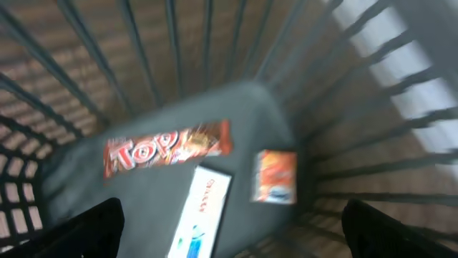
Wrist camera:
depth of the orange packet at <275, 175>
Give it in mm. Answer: 332 millimeters
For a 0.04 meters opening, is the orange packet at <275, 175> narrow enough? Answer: no
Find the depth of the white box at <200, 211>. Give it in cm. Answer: 31.2 centimeters
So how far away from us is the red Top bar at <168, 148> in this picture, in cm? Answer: 33.9 centimeters
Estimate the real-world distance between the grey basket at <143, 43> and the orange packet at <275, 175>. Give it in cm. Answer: 23.7 centimeters
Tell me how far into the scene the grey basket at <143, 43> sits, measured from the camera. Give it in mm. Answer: 216 millimeters
